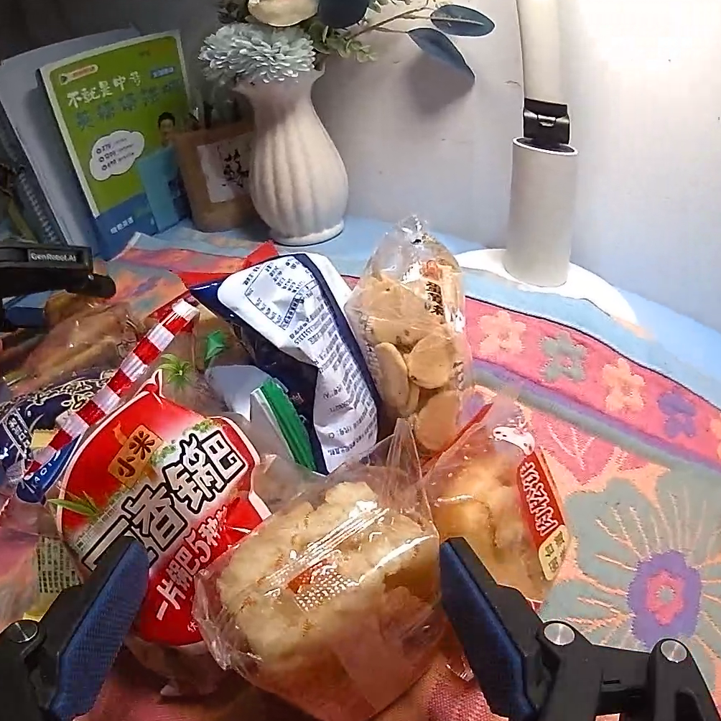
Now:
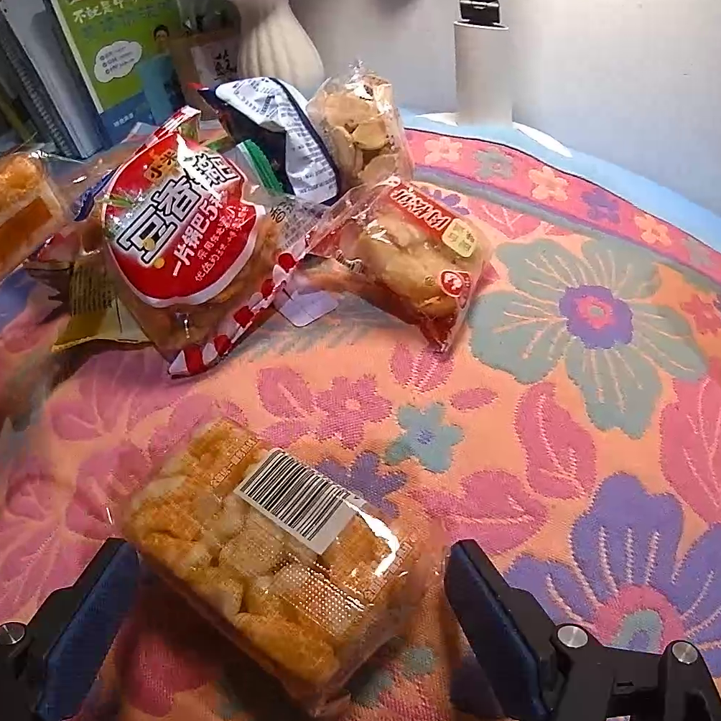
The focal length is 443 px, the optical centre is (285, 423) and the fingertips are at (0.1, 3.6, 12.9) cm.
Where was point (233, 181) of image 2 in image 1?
[236, 480]
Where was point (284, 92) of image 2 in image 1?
[316, 286]
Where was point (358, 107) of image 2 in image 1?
[417, 314]
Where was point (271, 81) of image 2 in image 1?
[297, 260]
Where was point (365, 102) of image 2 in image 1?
[429, 312]
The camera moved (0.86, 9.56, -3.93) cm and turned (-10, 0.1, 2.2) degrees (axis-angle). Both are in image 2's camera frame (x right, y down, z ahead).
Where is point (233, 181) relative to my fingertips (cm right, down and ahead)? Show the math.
In image 1: (236, 480)
Lens distortion: too large to triangulate
Depth ≈ 16.2 cm
Right of the camera ≈ -2.2 cm
Down from the camera ≈ -10.0 cm
From the fingertips = (right, down, depth) - fingertips = (-2.2, -10.0, 16.2) - (0.1, 3.6, 12.9) = (-2.3, -13.6, 3.3) cm
Between the fingers? no
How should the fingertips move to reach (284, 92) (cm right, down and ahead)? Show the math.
In image 1: (316, 286)
Lens distortion: too large to triangulate
Depth ≈ 18.2 cm
Right of the camera ≈ -0.1 cm
Down from the camera ≈ -17.1 cm
From the fingertips = (right, down, depth) - fingertips = (-0.1, -17.1, 18.2) - (0.1, 3.6, 12.9) = (-0.2, -20.7, 5.3) cm
Between the fingers? no
